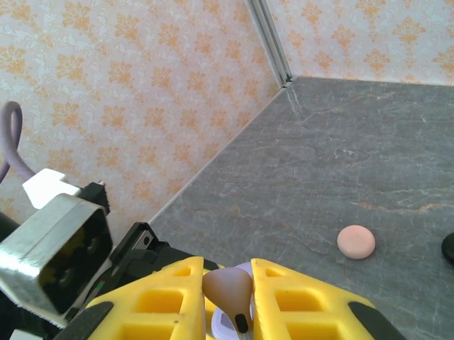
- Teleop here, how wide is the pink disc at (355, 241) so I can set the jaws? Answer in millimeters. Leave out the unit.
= 49
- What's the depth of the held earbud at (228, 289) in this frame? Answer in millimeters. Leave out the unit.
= 83
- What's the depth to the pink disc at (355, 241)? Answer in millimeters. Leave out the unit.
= 385
